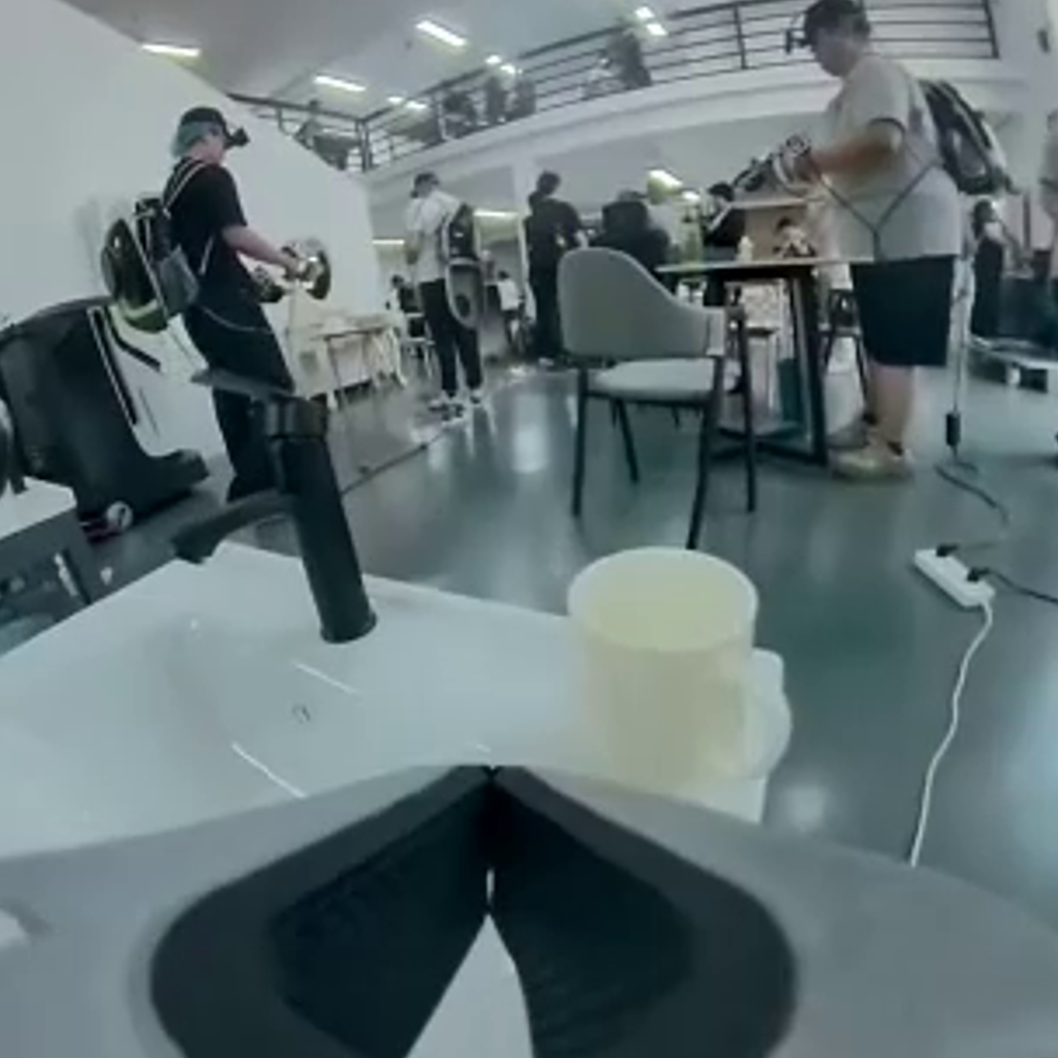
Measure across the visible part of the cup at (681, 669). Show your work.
Physical size ≈ 7.2 cm
Edge pixels: (582, 669), (753, 669)
Apparent size = 753 − 582 = 171 px
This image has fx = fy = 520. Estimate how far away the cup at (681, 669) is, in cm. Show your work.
Depth = focal length × physical size / apparent size = 520 × 7.2 / 171 = 21.9 cm
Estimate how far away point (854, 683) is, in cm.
85.3
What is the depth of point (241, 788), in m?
0.291
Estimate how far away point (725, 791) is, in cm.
21.6
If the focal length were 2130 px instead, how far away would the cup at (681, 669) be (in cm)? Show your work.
Depth = focal length × physical size / apparent size = 2130 × 7.2 / 171 = 89.7 cm
